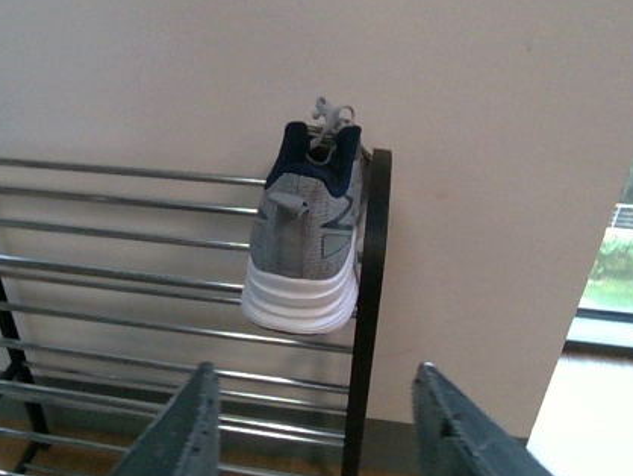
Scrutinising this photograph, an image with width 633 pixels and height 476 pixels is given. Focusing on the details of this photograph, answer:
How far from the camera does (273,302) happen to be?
0.397 meters

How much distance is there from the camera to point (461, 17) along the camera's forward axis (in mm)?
561

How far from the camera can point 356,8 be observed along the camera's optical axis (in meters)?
0.563

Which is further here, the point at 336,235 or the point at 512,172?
the point at 512,172

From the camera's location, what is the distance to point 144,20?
58.3 centimetres

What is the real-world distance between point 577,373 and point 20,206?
102.6cm

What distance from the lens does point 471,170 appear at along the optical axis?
643 mm

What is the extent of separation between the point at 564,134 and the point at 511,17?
13.2 centimetres

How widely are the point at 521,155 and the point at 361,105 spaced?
0.171 metres

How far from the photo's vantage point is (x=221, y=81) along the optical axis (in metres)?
0.610

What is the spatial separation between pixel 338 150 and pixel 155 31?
266 millimetres

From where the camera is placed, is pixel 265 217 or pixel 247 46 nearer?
pixel 265 217

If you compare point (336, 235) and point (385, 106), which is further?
point (385, 106)

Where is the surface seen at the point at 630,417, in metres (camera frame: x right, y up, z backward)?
(0.553, -0.318, -1.103)

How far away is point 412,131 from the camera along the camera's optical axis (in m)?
0.623

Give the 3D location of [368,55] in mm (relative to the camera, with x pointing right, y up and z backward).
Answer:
(49, 175, -585)

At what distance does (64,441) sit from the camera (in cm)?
93.3
